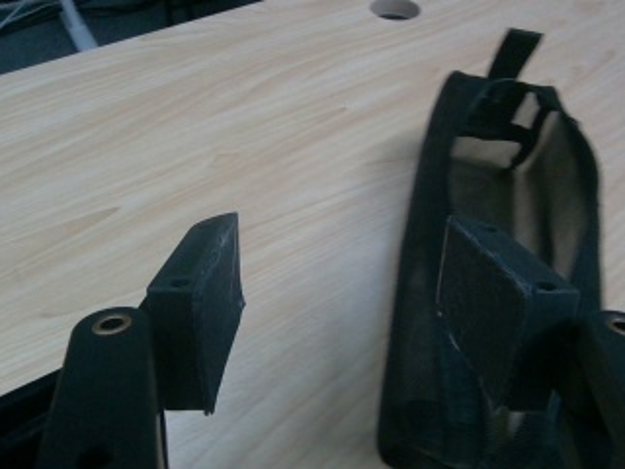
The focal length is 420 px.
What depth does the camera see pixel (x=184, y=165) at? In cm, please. 28.0 centimetres
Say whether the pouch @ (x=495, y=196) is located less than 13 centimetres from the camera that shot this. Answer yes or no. no
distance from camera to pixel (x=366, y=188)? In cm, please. 27.0 centimetres
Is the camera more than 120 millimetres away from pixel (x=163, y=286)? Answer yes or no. no
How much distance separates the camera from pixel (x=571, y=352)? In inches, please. 2.8 inches
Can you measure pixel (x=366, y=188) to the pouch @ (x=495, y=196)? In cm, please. 7.9 centimetres
